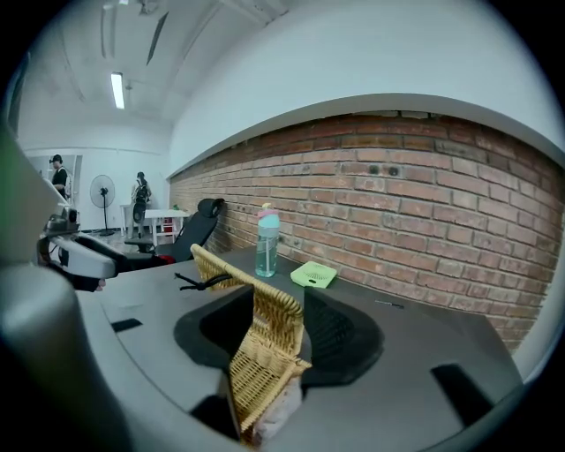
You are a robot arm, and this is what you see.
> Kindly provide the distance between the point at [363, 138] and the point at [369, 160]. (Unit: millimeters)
97 mm
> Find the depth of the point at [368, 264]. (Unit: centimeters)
44 cm
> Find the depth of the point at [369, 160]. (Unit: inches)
17 in
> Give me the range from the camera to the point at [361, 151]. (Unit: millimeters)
439 mm
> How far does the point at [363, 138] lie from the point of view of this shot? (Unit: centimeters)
43 cm
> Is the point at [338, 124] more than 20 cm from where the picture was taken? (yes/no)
yes
